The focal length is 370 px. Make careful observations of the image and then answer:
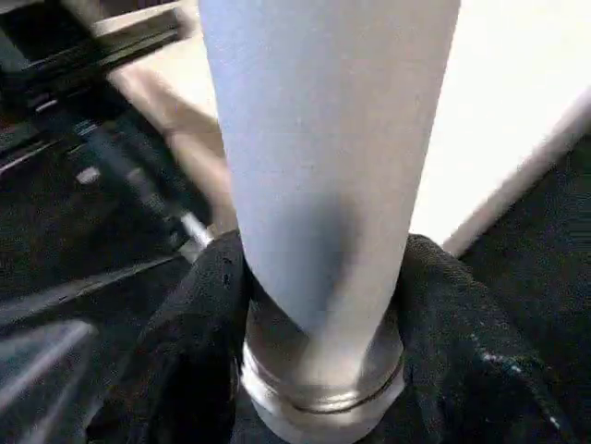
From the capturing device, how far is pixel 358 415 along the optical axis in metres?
0.10

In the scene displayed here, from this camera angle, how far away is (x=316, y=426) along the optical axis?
0.10 m
